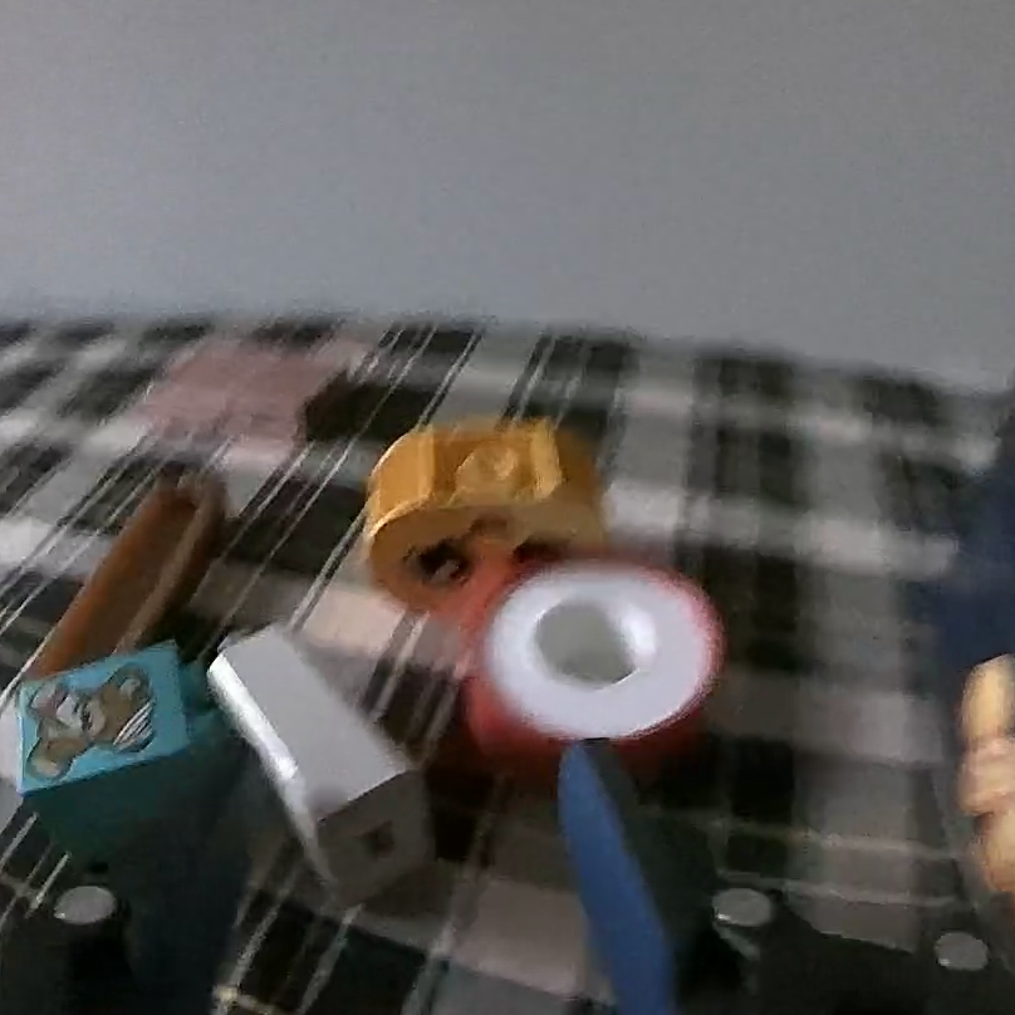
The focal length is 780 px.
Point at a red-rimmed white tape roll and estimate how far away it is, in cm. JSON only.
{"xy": [589, 647], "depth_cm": 17.1}
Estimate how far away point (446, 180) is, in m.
0.307
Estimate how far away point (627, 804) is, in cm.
9.6
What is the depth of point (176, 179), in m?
0.344
